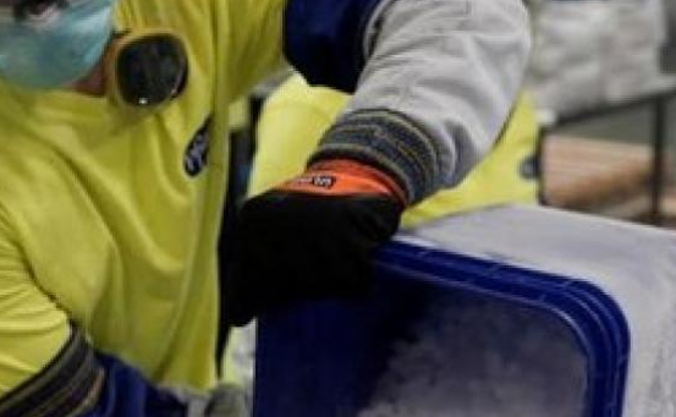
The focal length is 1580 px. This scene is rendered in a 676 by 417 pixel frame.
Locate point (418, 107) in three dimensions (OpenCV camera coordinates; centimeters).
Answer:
(5, -7, 105)

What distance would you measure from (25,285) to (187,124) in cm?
20

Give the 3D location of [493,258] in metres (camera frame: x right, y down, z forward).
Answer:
(0.10, 0.03, 1.00)

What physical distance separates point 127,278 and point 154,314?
0.04 meters

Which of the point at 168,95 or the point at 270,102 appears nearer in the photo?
the point at 168,95

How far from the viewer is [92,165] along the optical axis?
1.16 m

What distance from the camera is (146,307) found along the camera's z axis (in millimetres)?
1237

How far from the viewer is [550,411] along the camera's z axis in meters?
1.01

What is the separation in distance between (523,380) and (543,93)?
13.4ft

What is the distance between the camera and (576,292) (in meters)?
0.93

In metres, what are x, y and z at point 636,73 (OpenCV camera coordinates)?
(1.00, -0.45, 5.47)

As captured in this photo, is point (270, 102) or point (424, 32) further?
point (270, 102)

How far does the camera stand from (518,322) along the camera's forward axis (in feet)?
3.35

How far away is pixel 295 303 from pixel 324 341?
0.13 metres

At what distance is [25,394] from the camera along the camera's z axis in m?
1.11

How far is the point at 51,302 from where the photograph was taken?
3.77 feet

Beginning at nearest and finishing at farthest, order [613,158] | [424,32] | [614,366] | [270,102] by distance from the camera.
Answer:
[614,366] < [424,32] < [270,102] < [613,158]

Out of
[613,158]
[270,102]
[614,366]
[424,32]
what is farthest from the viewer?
[613,158]

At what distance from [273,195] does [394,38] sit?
22 cm

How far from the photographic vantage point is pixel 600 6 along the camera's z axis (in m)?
5.34

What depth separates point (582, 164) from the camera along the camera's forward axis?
5.94m

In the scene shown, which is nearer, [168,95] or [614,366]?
[614,366]

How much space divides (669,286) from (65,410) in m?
0.43
